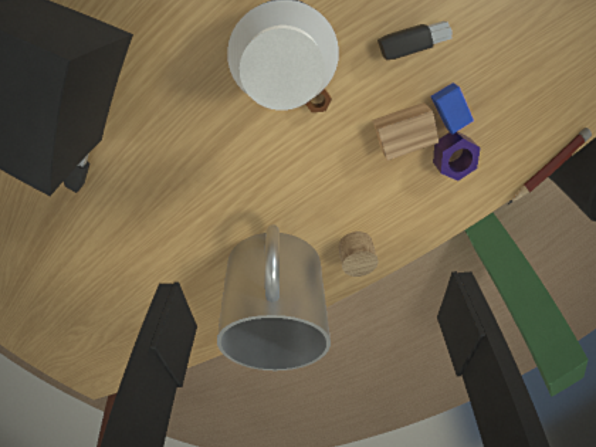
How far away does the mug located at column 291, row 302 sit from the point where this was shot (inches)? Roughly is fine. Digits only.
9
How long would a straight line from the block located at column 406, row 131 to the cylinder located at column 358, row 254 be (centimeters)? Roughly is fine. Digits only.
11
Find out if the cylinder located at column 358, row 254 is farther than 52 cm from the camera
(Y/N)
N
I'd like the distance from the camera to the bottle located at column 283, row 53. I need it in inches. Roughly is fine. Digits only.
4
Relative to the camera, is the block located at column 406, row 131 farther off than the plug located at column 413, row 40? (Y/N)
Y
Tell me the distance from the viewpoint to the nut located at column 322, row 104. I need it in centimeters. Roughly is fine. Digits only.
21
